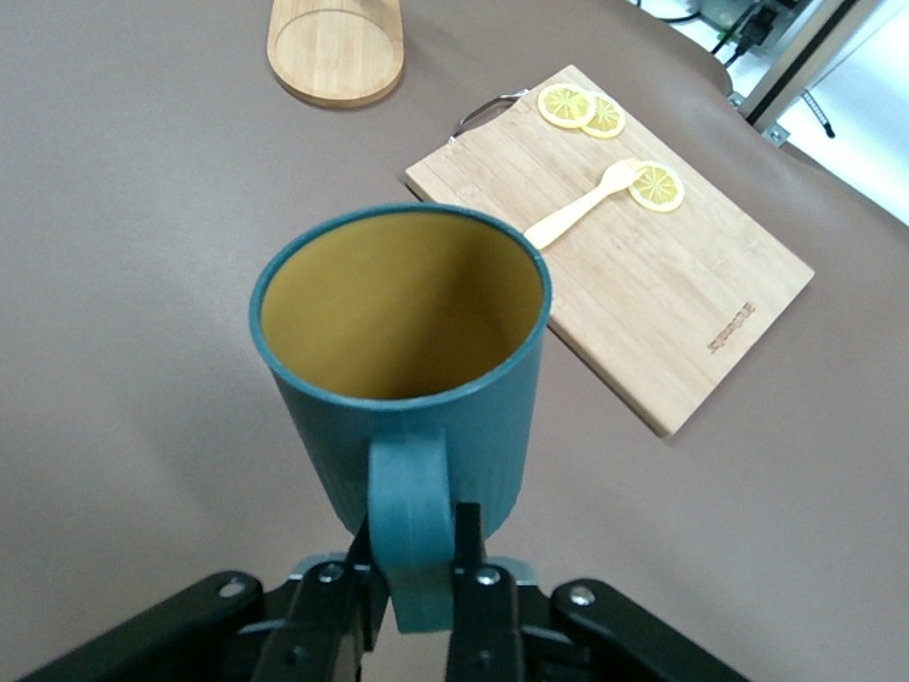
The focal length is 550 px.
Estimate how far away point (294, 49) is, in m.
0.551
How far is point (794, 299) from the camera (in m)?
0.523
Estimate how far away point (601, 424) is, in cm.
45.5
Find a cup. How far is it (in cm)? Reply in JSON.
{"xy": [399, 318], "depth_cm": 19.3}
